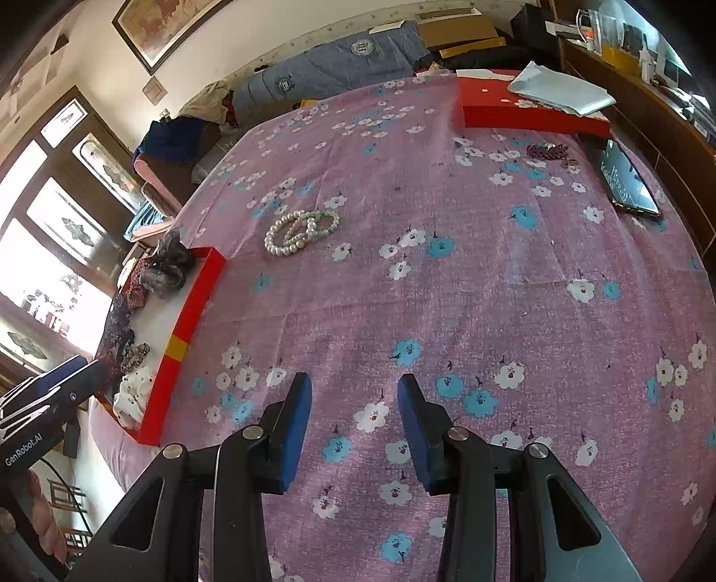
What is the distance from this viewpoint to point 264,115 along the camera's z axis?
4.765 feet

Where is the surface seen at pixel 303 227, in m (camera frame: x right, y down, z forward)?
(-0.059, -0.096, 0.308)

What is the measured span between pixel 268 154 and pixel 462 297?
1.598 feet

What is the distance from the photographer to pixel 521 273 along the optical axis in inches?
7.38

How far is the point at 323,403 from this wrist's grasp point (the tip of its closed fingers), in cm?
8.0

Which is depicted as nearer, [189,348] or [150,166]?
[189,348]

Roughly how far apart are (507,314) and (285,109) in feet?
6.042

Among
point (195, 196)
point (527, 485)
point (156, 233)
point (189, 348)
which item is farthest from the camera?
point (156, 233)

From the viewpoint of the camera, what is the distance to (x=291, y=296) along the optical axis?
26.1cm

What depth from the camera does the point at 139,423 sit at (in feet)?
0.736

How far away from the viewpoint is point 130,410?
8.61 inches

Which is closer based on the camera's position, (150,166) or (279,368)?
(279,368)

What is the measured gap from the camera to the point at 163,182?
1371 millimetres

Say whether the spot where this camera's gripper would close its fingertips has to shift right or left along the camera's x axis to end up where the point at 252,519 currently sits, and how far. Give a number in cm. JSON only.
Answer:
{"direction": "left", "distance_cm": 2.4}

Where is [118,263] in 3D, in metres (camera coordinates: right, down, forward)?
(-3.017, -0.580, 2.534)

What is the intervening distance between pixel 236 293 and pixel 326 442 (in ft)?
0.648

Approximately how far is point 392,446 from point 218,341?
0.681 feet

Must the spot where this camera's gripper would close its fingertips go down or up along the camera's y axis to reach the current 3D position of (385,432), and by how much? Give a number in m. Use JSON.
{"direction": "down", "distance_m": 0.047}

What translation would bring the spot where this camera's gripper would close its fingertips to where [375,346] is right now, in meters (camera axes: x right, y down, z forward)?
(0.015, -0.008, 0.076)

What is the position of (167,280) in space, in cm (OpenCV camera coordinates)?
(-25.3, -3.9, 31.0)

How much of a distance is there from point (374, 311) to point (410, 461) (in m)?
0.118

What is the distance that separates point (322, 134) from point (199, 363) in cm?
43.0

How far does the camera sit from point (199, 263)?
35.1 centimetres

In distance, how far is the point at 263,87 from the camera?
132.7cm

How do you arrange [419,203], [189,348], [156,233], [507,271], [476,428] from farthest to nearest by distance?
[156,233]
[189,348]
[419,203]
[507,271]
[476,428]

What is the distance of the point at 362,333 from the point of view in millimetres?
214

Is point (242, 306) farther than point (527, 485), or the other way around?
point (242, 306)
